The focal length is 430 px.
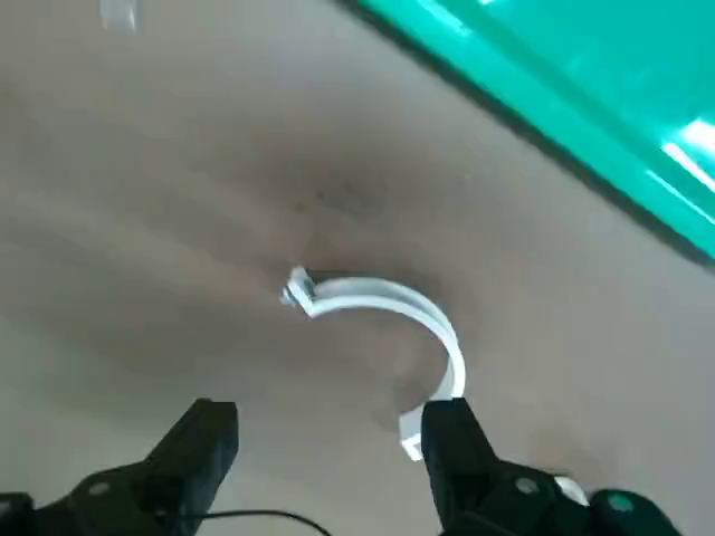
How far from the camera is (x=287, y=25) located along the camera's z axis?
182 mm

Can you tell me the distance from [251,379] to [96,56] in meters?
0.190

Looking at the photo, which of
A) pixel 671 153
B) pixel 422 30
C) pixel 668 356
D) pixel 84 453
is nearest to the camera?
pixel 422 30

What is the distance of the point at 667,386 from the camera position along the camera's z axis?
10.72 inches

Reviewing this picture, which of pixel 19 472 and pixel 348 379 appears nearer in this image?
pixel 348 379

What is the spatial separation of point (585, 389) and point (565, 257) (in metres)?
0.099

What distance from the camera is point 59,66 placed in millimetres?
191

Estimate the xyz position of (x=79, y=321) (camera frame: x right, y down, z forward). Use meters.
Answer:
(-0.166, 0.029, 0.254)

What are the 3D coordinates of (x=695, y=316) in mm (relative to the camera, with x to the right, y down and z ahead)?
(194, 25, 248)

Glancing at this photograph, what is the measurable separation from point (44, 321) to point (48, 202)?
78 mm

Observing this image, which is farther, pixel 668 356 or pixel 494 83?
pixel 668 356

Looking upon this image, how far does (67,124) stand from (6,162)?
0.132ft

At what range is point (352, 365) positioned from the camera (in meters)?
0.267

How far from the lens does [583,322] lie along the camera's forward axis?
0.250m

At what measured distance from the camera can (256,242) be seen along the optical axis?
0.230m

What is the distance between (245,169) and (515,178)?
0.435 ft

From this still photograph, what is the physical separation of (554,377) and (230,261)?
0.208m

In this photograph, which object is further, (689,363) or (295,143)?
(689,363)

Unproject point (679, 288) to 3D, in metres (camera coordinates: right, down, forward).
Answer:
(0.178, 0.009, 0.239)

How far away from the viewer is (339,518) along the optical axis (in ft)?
1.111

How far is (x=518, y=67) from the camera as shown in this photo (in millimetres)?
168

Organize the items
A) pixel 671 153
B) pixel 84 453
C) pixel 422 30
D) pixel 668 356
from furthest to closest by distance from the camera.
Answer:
pixel 84 453, pixel 668 356, pixel 671 153, pixel 422 30

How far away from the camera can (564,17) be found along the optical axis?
0.586 ft
